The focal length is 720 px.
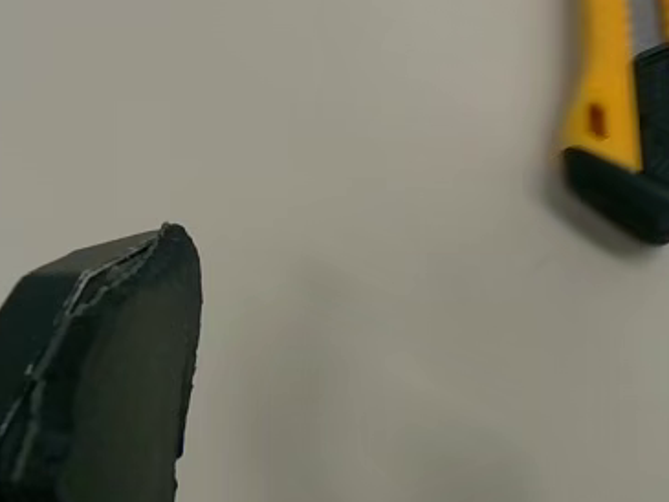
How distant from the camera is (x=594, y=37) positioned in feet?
0.550

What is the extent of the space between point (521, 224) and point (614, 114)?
0.113ft

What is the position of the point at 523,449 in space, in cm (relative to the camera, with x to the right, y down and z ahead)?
(3.3, 3.5, 12.2)

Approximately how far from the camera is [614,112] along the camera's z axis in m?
0.157

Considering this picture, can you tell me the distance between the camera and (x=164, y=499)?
0.080 m

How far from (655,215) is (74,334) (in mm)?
120

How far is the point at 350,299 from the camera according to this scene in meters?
0.142

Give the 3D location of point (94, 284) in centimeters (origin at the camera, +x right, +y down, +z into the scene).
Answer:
(-2.3, 0.3, 7.1)

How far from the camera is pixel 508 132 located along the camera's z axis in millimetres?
161

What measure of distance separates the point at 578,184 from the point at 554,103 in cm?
2.2

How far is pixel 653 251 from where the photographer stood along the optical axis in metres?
0.142

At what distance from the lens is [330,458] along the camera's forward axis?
12.4cm

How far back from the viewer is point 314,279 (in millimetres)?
144

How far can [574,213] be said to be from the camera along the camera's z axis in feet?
0.488

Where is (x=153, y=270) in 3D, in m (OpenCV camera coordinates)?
(-0.019, 0.002, 0.081)

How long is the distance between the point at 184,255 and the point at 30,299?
2.6 centimetres
